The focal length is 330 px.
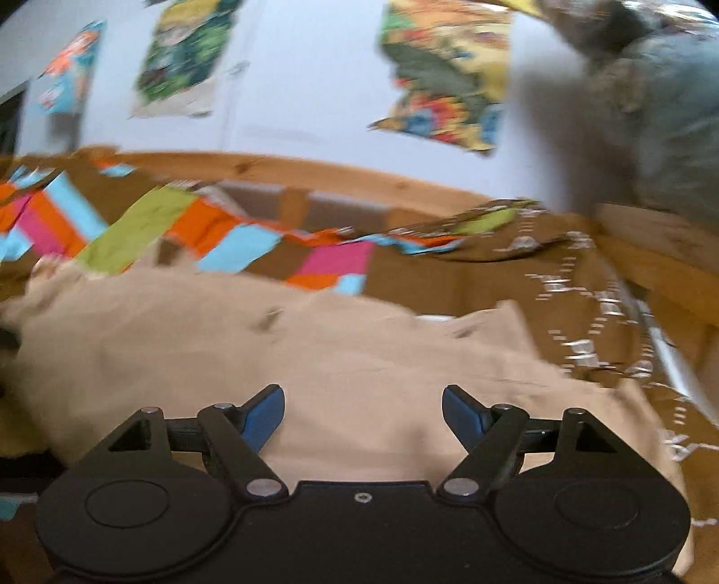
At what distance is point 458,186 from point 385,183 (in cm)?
15.8

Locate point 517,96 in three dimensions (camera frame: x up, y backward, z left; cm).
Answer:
(42.6, -53.0, -30.1)

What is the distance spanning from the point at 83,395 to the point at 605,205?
0.801m

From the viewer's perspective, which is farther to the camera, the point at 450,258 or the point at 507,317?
the point at 450,258

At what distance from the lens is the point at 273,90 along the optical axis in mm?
569

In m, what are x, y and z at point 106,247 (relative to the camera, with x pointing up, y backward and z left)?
(0.090, -0.378, 0.381)

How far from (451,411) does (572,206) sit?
0.661 m

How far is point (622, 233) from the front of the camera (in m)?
0.451

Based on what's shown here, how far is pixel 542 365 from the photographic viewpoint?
0.233 meters

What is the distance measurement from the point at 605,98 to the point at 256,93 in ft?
2.142

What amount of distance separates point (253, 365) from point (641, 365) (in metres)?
0.342

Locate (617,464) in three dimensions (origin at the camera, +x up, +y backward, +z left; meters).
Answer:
(-0.034, -0.053, -0.055)

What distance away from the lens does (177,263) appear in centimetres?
35.0

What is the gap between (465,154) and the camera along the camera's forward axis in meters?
0.585

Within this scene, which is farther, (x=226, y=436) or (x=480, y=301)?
(x=480, y=301)

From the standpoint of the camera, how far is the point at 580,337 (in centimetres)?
29.2

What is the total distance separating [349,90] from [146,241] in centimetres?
46.4

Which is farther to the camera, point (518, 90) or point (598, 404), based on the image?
point (518, 90)

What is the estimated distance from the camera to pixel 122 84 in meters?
0.546

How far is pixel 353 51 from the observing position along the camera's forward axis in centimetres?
53.2

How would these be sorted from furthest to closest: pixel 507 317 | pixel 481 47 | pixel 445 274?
pixel 481 47
pixel 445 274
pixel 507 317

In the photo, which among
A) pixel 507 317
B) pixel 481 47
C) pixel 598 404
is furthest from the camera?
pixel 481 47

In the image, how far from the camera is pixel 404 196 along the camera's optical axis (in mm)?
550
